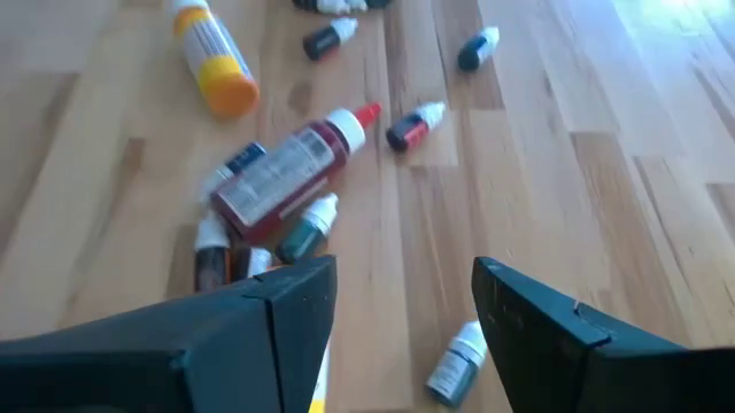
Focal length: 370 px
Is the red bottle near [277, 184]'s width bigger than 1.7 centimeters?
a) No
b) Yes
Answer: b)
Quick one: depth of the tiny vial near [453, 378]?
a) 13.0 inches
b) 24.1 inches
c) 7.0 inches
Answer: c)
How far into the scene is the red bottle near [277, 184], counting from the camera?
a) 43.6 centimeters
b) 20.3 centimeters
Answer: b)
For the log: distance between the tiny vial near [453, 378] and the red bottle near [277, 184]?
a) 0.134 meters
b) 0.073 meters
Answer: a)
